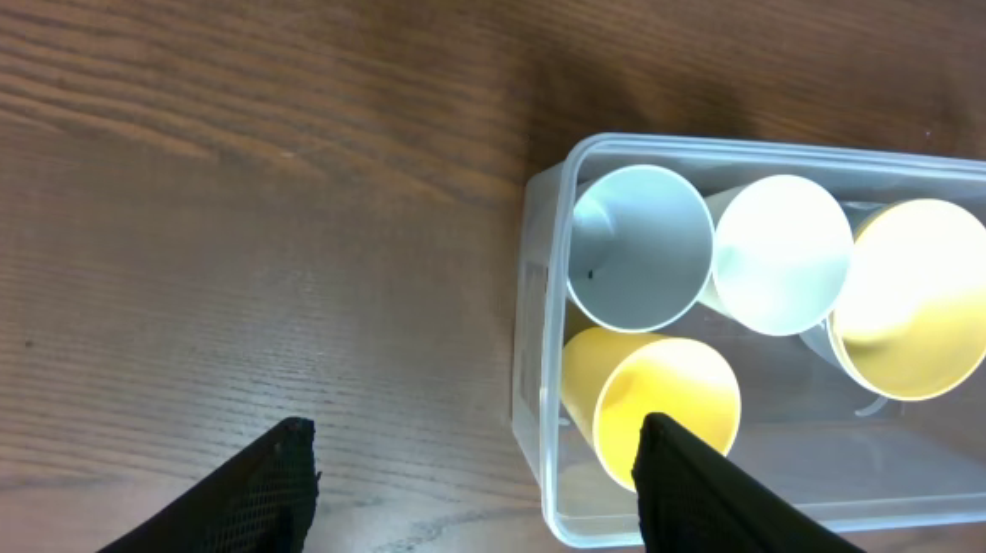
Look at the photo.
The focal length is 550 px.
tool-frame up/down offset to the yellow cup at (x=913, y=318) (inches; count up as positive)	-4.9
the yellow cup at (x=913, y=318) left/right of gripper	right
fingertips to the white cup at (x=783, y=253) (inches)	9.8
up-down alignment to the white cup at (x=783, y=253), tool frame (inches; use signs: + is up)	-2.1
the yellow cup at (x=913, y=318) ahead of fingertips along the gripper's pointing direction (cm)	22.7
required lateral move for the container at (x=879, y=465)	right
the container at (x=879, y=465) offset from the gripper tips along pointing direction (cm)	19.2
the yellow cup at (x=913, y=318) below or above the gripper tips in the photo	above
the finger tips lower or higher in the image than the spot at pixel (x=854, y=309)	lower
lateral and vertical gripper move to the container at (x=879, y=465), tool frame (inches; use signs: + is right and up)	(10.9, -8.6)
